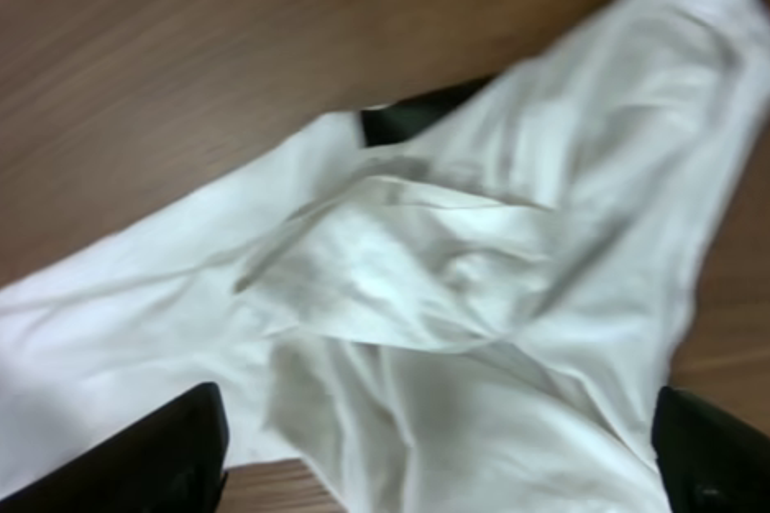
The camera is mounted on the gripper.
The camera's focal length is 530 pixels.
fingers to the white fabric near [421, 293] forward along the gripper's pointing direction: 12.9 centimeters.
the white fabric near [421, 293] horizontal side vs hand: Left.
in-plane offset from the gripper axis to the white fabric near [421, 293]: Left 1.4 centimeters; down 5.9 centimeters.
